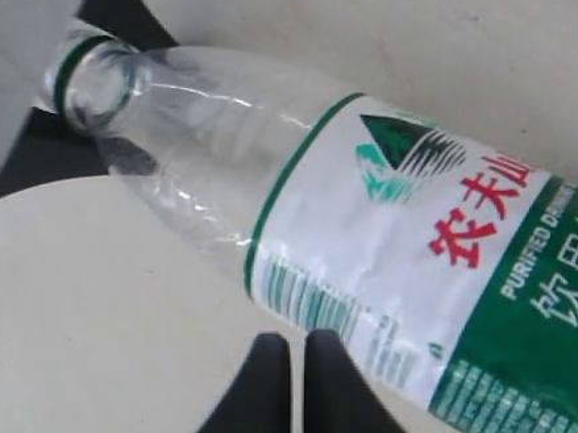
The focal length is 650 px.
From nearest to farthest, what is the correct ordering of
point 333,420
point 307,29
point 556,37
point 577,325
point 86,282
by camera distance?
1. point 333,420
2. point 577,325
3. point 556,37
4. point 307,29
5. point 86,282

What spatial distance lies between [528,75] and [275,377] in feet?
0.431

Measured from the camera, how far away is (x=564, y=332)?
113 mm

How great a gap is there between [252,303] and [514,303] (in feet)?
0.406

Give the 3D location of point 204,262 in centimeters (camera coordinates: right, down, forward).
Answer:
(-3.0, 1.7, 23.5)

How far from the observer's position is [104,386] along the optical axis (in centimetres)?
25.6

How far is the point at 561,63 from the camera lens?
183mm

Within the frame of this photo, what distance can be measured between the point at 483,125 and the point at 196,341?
0.125 m

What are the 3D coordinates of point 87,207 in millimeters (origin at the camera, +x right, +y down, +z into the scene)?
(-79, -4, 258)

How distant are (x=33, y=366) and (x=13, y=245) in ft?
0.167

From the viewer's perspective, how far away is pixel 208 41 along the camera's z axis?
230 mm

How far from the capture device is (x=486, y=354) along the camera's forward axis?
0.382 ft

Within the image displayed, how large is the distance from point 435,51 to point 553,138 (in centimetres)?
4.4

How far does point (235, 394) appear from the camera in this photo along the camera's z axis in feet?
0.303

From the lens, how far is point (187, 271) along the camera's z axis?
0.238 metres

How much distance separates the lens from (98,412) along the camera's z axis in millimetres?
258

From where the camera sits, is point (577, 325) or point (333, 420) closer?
point (333, 420)

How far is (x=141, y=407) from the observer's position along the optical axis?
0.816 feet

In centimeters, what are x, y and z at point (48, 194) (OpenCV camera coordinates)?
(-9.8, -0.9, 26.6)

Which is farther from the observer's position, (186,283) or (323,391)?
(186,283)

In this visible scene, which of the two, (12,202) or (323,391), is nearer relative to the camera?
(323,391)

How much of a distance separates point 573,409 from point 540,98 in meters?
0.102

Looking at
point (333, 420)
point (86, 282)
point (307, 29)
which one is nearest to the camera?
point (333, 420)
